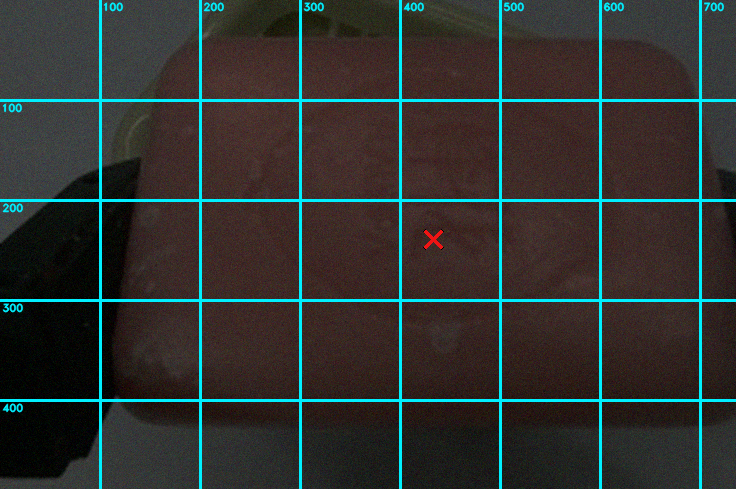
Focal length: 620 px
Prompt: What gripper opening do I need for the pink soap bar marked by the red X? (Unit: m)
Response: That'd be about 0.049m.

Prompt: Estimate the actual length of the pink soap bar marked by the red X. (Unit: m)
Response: Somewhere around 0.073m.

